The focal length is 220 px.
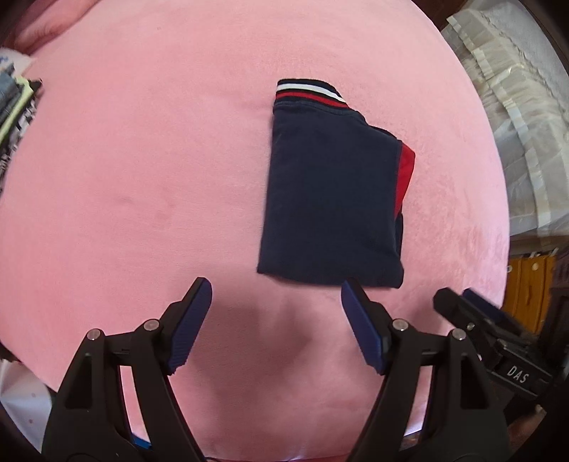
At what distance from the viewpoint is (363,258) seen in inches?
6.56

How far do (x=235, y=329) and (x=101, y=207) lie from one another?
168 mm

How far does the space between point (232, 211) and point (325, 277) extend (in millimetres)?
91

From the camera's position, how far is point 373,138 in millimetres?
174

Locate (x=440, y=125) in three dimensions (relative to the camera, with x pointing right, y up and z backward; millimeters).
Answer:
(247, 159, -237)

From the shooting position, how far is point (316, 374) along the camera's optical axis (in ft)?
0.54

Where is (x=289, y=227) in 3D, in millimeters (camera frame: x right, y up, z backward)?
(8, 1, -164)

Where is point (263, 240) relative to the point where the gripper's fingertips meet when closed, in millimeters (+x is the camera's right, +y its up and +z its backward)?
(-12, 26, -38)

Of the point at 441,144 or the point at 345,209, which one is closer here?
the point at 345,209

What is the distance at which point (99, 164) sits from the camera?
0.16 meters

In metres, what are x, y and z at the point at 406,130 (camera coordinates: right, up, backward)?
(0.159, 0.123, -0.219)

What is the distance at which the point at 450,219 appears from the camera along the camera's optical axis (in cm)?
20.8

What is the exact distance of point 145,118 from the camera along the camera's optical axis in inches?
6.87

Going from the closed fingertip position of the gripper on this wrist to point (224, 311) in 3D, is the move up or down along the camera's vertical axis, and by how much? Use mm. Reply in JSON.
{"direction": "down", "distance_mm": 31}

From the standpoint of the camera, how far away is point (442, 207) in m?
0.21

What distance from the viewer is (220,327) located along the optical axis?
0.16 m

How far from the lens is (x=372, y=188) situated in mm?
169

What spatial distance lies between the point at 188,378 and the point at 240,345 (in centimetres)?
6.2

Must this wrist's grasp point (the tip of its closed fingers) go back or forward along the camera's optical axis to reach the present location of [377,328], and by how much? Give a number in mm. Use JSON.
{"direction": "back", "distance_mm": 55}

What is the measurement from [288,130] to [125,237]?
0.17 m

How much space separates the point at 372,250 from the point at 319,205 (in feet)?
0.19

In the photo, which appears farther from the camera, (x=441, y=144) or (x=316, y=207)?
(x=441, y=144)

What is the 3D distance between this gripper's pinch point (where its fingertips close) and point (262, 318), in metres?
0.05

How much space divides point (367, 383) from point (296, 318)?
11.4 centimetres
